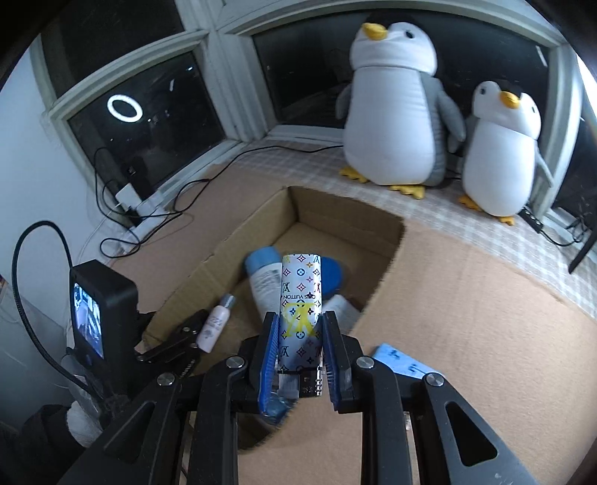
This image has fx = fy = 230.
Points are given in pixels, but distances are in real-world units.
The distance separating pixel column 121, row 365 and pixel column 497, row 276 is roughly 39.2 centimeters.
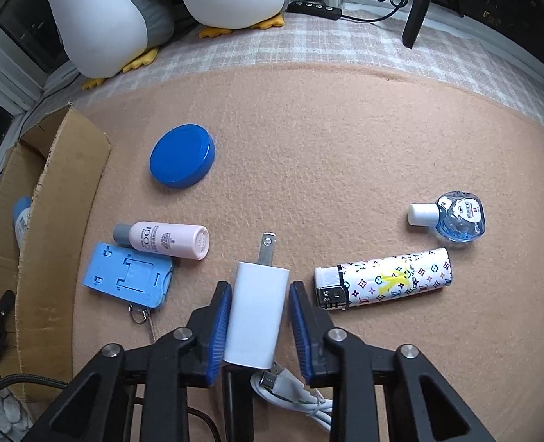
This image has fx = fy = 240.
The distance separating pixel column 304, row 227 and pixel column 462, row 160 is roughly 13.7 centimeters.
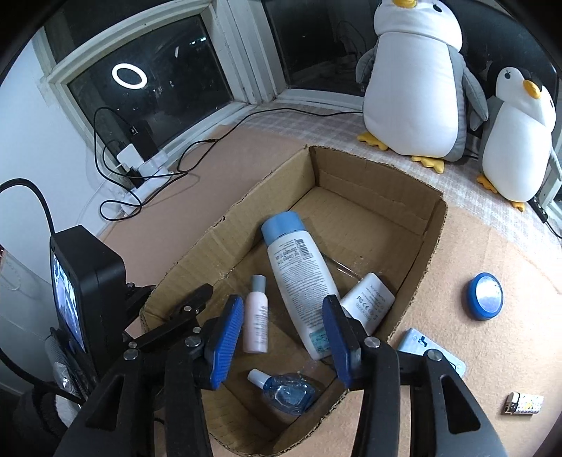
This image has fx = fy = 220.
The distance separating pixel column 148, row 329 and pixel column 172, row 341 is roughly 3.2 centimeters.
